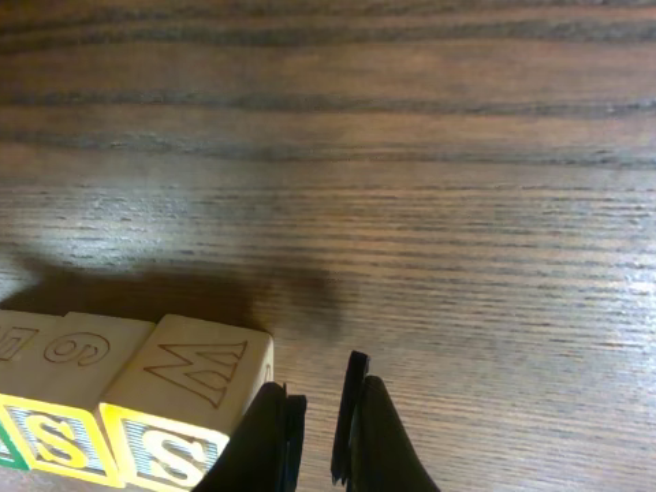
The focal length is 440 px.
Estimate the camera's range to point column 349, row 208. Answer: 3.6 in
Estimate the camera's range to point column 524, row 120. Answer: 3.1 in
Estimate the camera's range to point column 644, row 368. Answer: 3.9 in
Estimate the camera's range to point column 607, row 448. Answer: 4.4 in
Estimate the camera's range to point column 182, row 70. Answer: 3.3 in
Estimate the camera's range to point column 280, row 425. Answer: 2.8 in
